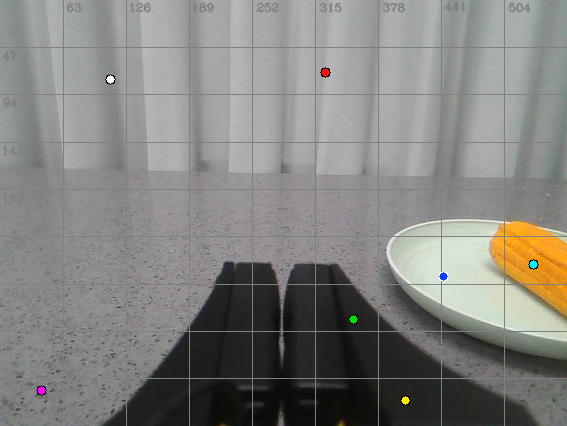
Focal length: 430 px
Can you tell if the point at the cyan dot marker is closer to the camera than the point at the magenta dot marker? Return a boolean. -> False
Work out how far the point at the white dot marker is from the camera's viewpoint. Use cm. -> 69.6
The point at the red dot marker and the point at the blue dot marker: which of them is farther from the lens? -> point at the red dot marker
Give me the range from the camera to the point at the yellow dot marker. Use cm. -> 6.2
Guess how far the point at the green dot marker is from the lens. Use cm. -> 8.5
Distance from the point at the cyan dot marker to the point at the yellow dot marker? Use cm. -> 31.5
